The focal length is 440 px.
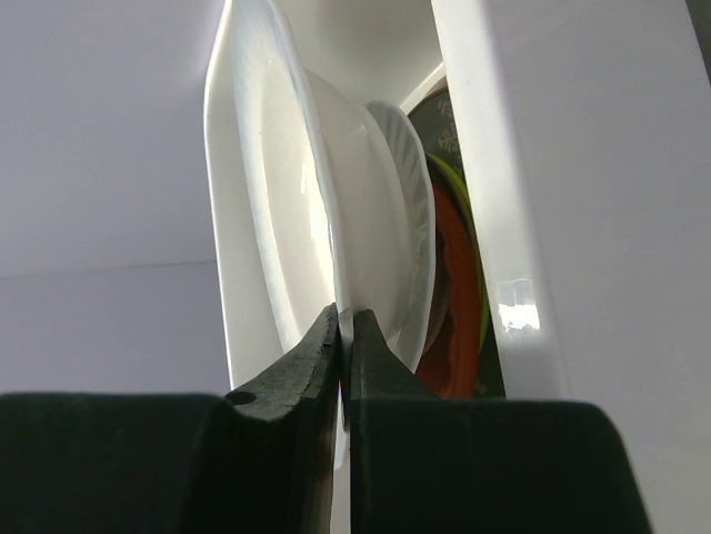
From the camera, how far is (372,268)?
0.141 metres

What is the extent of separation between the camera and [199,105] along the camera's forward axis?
1.130 feet

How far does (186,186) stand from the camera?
50.0 centimetres

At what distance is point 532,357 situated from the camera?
0.073 metres

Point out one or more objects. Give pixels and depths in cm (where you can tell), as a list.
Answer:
- white plate (278, 223): 25.4 cm
- red-brown plate (453, 302): 17.6 cm
- white bin (556, 167)

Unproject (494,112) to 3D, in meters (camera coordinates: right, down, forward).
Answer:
(0.022, -0.026, 0.074)

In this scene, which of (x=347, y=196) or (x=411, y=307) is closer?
(x=347, y=196)

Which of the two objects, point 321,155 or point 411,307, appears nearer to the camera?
point 321,155

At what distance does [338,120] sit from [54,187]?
43.3cm

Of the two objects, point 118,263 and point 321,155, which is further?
point 118,263

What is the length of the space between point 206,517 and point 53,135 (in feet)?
1.363

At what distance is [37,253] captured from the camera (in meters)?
0.627

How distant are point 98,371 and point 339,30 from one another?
0.716 meters

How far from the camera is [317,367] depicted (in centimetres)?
9.2

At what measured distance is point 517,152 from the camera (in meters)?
0.073

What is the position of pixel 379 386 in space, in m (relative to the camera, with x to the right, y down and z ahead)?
(0.003, 0.023, 0.082)

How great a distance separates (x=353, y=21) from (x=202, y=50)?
0.104 metres

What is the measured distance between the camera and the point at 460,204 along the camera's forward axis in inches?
7.69
